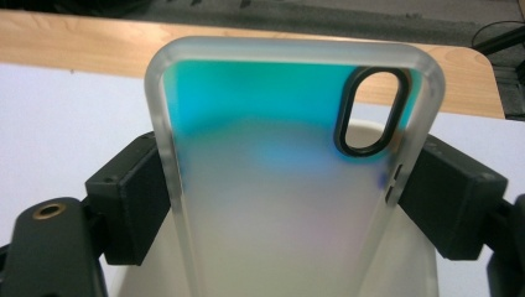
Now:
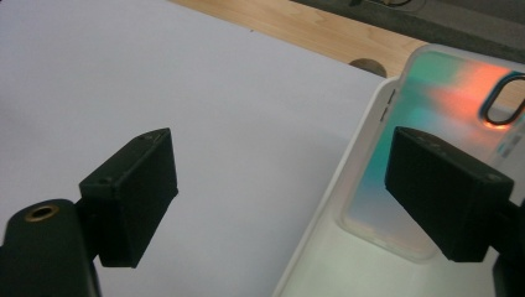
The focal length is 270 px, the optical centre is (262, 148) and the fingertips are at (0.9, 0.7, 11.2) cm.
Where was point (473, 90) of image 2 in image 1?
[312, 106]
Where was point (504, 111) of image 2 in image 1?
[370, 129]
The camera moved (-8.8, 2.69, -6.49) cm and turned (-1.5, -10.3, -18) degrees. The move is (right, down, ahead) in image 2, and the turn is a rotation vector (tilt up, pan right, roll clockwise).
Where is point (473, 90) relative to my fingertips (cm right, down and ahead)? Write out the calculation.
Same point in image 1: (312, 106)
Lens distortion: small
With the camera's turn undone = (312, 106) rotated by (1.5, 10.3, 18) degrees = (377, 123)
Disparity in x = 377 - 473 = -96 px
Pixels from centre = 377 - 262 = 115 px
Depth = (focal length * move right - pixels from centre * move ahead) / disparity = (270 * (-8.8) - 115 * (-6.49)) / (-96) = (-2376 - (-746.35)) / (-96) = -1629.65 / (-96) = 17.0 cm
Right of the camera ~ 13.5 cm
Down from the camera ~ -3.7 cm
From the fingertips = (right, down, depth) - fingertips = (13.5, -3.7, 17.0) - (0.9, 0.7, 11.2) = (12.6, -4.4, 5.8) cm
Is that point where the fingertips would close? no
